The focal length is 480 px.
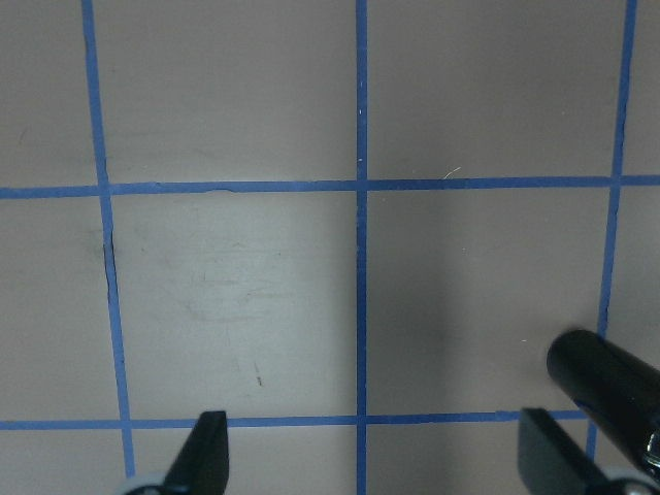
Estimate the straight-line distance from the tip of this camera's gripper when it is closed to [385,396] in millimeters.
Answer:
341

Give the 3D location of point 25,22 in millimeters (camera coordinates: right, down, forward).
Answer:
(-271, -201, 419)

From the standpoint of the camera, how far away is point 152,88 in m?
0.43

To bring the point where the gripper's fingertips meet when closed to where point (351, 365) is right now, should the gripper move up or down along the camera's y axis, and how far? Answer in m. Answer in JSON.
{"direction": "down", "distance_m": 0.059}

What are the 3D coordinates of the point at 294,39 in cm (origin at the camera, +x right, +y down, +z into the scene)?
(-3.4, -18.7, 42.5)

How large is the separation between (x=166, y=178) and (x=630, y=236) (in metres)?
0.45

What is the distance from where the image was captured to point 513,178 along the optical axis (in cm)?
45.0

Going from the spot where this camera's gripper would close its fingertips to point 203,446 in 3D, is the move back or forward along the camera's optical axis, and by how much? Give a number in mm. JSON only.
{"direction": "back", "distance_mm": 37}

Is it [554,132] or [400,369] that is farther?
[400,369]

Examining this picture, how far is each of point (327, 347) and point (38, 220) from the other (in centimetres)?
30.0

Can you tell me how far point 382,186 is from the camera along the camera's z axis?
449 millimetres

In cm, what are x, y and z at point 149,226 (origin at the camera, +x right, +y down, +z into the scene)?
(-17.3, -2.2, 45.2)

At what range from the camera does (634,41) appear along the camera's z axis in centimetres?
43.0

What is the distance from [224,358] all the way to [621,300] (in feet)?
1.30

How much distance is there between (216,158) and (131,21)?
0.14m

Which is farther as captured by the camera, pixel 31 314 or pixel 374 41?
pixel 31 314

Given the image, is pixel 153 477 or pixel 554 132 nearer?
pixel 554 132

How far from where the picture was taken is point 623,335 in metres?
0.48

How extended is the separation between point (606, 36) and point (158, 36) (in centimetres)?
40.1

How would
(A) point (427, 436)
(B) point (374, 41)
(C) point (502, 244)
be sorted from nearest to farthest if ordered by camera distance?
(B) point (374, 41) → (C) point (502, 244) → (A) point (427, 436)

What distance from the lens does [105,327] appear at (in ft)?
1.53

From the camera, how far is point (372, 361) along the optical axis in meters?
0.48

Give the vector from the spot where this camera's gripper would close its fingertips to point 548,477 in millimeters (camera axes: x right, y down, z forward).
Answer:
(44, 2, -36)

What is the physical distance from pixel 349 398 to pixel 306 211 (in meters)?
0.19

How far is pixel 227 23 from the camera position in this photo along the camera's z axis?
16.60 inches

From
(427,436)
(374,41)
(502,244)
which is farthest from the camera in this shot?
(427,436)

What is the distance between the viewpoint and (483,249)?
46.1cm
